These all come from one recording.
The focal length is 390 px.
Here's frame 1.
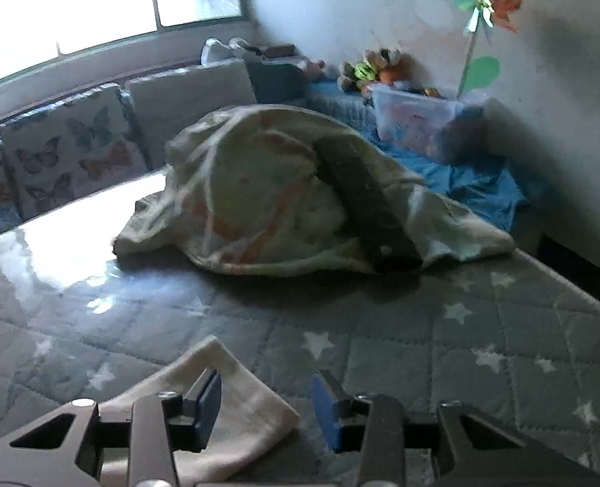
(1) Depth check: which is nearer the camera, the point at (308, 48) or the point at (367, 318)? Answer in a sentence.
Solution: In this photo, of the point at (308, 48) and the point at (367, 318), the one closer to the camera is the point at (367, 318).
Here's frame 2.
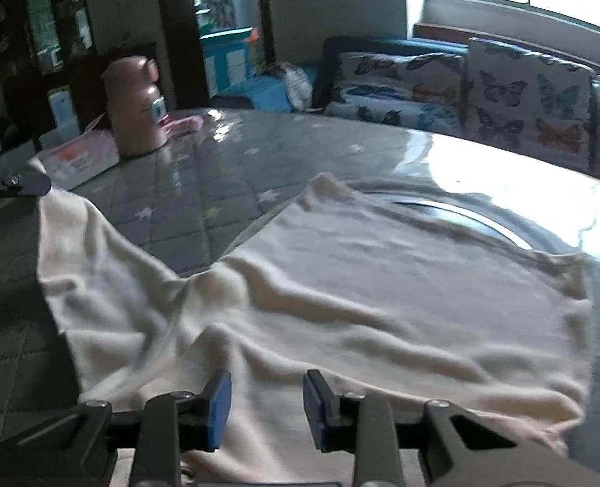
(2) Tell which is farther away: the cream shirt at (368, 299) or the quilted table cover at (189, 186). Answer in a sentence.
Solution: Out of the cream shirt at (368, 299) and the quilted table cover at (189, 186), the one further from the camera is the quilted table cover.
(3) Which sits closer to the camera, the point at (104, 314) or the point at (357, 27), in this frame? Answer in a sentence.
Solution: Comparing the point at (104, 314) with the point at (357, 27), the nearer to the camera is the point at (104, 314).
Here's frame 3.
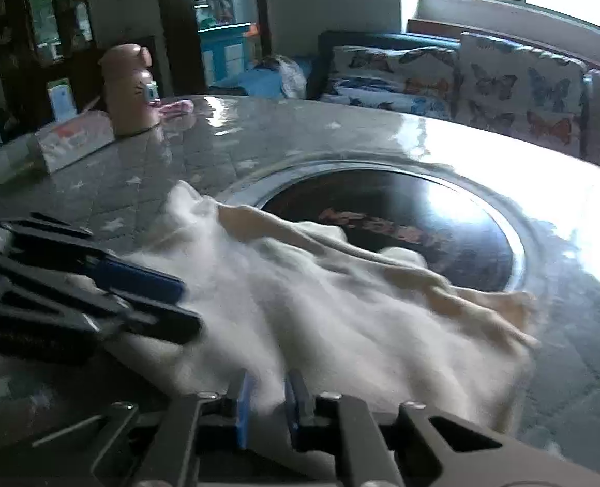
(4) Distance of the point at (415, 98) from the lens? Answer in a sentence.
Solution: The point at (415, 98) has a depth from the camera of 159.0 centimetres.
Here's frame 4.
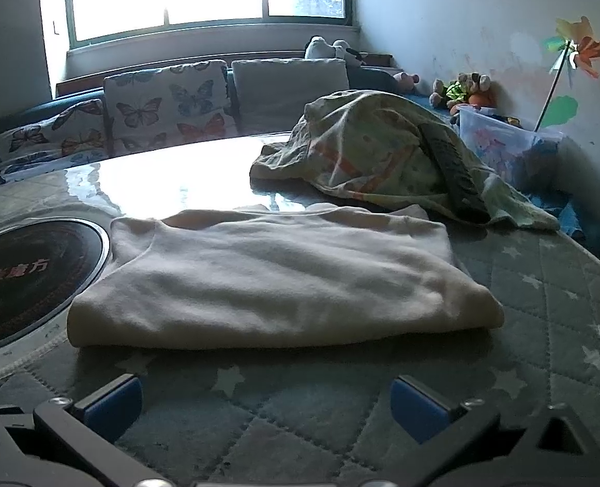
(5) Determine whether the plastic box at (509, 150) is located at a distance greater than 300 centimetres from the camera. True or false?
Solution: False.
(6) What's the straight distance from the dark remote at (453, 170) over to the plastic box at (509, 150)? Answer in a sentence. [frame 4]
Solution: distance from the dark remote at (453, 170) to the plastic box at (509, 150) is roughly 117.6 centimetres
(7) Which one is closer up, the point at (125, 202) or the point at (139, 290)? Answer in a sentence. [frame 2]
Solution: Weighing the point at (125, 202) against the point at (139, 290) for camera distance, the nearer is the point at (139, 290).
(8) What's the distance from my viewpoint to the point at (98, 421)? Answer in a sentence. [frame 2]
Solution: The range from the camera to the point at (98, 421) is 6.9 centimetres.
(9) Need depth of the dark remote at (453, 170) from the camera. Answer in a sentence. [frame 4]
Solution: Looking through the camera, the dark remote at (453, 170) is about 40.4 centimetres away.
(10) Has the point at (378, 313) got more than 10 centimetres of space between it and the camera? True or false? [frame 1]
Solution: True.
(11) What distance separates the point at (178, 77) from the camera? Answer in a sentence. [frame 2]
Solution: Looking through the camera, the point at (178, 77) is about 255.0 centimetres away.
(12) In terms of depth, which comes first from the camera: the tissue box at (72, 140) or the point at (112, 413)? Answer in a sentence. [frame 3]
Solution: Of the tissue box at (72, 140) and the point at (112, 413), the lower depth value goes to the point at (112, 413).
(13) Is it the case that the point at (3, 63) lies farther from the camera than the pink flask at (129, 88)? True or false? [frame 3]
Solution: True.
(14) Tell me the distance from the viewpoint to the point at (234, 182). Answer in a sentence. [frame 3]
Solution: The distance between the lens and the point at (234, 182) is 39.8 centimetres.
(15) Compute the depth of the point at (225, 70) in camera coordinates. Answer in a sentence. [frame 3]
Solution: Along the camera's viewing axis, the point at (225, 70) is 328.9 centimetres out.
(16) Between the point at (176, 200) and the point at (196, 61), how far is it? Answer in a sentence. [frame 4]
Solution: The distance separating the point at (196, 61) and the point at (176, 200) is roughly 216.5 centimetres.
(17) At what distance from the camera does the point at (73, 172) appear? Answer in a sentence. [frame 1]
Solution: The camera sees the point at (73, 172) at a depth of 146.6 centimetres.
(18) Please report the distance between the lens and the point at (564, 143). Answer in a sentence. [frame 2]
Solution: The point at (564, 143) lies at roughly 134.8 centimetres from the camera.
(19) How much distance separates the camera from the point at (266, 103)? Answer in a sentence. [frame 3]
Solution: Along the camera's viewing axis, the point at (266, 103) is 66.5 centimetres out.
